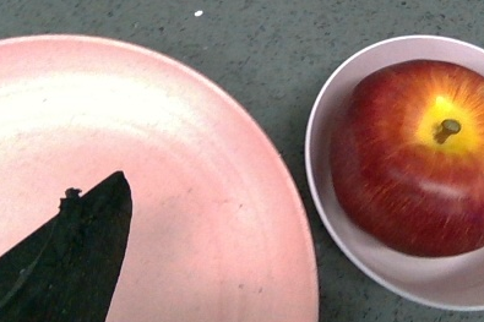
How far must the arm move sideways so the gripper is aligned with the plate at (10, 123), in centimetres?
Answer:
13.8 centimeters to the left
How far must the arm move sideways so the gripper is aligned with the apple at (429, 162), in centimetres?
Answer:
4.1 centimeters to the right
How far is the plate at (10, 123) in front of your fingers, counting only the gripper's forward direction, in centimetres?
Answer:
About 11.3 centimeters
What is the forward (approach-axis) distance from the jaw tips to the apple at (429, 162), in centimetres?
Answer:
About 6.0 centimeters
